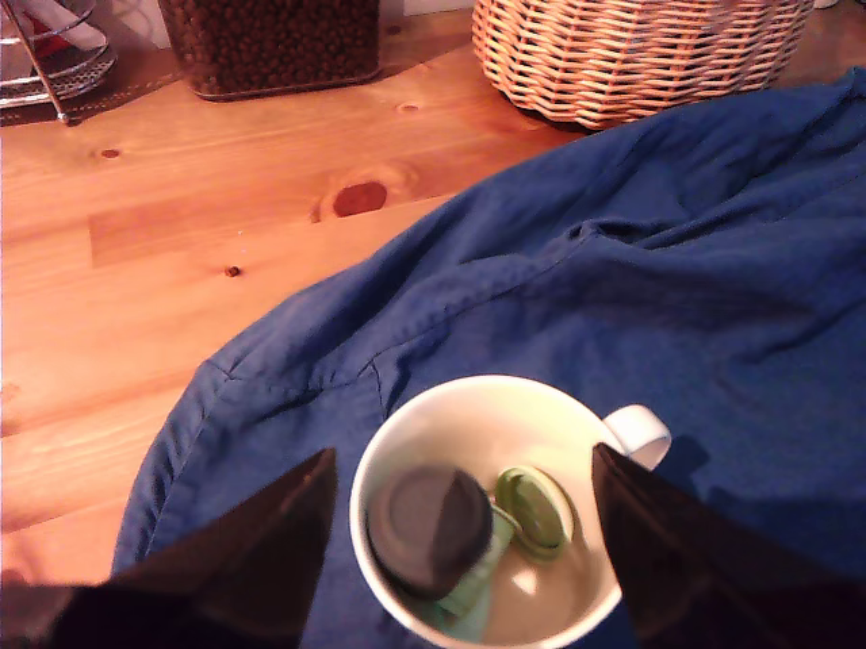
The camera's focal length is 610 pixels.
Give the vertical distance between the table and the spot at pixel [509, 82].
1 inch
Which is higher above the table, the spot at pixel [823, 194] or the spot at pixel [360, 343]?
the spot at pixel [823, 194]
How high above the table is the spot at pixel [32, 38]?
2 inches
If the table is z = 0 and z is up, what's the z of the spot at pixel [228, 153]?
0 inches
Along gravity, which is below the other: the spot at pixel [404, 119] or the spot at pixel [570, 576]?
the spot at pixel [404, 119]
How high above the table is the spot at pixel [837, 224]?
2 inches
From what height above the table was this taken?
10 inches
